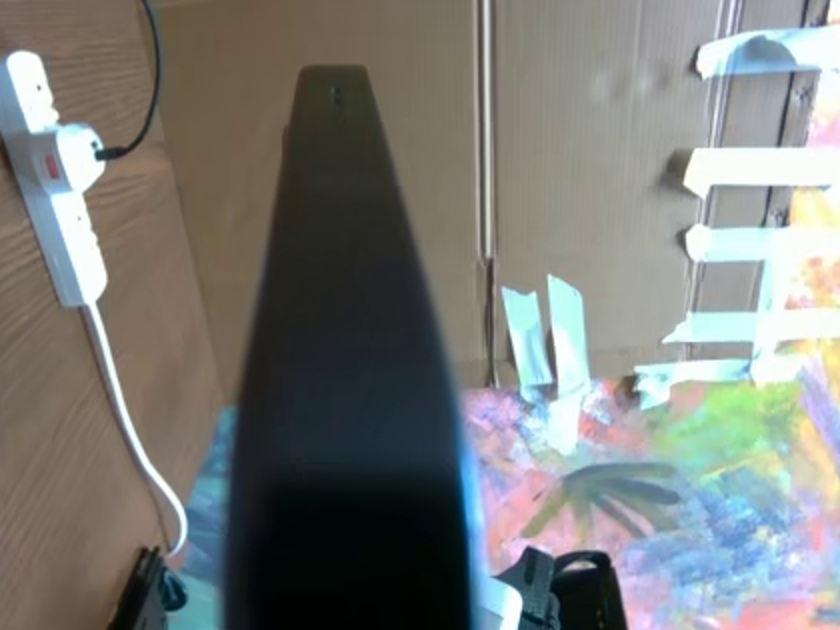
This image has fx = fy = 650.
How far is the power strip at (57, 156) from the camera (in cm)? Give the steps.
True size ≈ 19.9 cm
Edge pixels: (21, 53), (103, 287)
Size in pixels = √((103 − 21)² + (287 − 53)²) = 248 px
Depth = focal length × true size / size in pixels = 650 × 19.9 / 248 = 52.2 cm
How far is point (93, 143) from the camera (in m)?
0.532
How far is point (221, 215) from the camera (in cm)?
95.2
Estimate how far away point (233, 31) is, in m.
0.841
